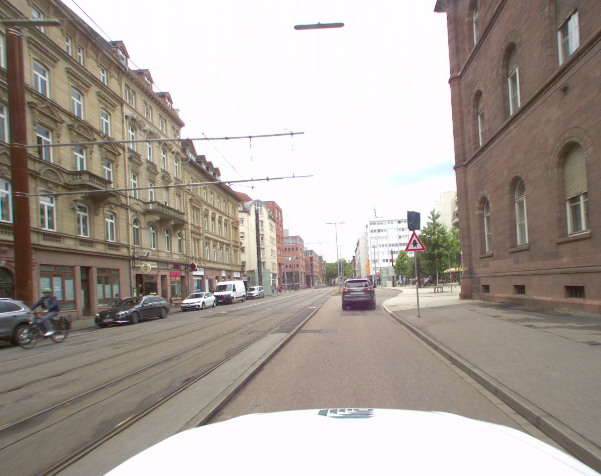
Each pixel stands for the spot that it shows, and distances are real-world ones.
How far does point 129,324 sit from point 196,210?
2426 centimetres

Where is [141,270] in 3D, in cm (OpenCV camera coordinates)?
(-1213, 266, 2788)

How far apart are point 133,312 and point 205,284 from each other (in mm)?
22403

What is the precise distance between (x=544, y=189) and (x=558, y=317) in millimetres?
4719

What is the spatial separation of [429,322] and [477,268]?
26.2ft

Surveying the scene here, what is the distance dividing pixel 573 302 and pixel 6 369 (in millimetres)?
14193

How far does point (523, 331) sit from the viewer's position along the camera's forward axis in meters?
6.71

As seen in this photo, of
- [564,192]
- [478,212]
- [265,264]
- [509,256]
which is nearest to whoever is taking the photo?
[564,192]

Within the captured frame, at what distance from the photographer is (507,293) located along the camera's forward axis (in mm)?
13006

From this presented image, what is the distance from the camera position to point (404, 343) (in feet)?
25.4

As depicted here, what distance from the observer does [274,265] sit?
81.1 m

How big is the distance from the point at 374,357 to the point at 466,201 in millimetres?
14032

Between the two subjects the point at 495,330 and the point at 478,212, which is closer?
the point at 495,330

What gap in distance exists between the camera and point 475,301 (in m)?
15.3

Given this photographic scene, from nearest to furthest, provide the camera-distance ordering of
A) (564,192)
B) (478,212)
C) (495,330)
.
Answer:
(495,330)
(564,192)
(478,212)

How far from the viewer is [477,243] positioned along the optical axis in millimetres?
16398

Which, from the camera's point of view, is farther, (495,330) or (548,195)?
(548,195)

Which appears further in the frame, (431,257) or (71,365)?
(431,257)

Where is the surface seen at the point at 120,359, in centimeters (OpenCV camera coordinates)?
(-395, 268, 781)

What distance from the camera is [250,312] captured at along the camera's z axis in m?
19.8

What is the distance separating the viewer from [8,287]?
60.4ft

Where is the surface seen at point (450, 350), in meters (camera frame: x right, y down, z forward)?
(3.03, 2.21, 6.28)

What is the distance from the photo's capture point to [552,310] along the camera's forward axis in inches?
376
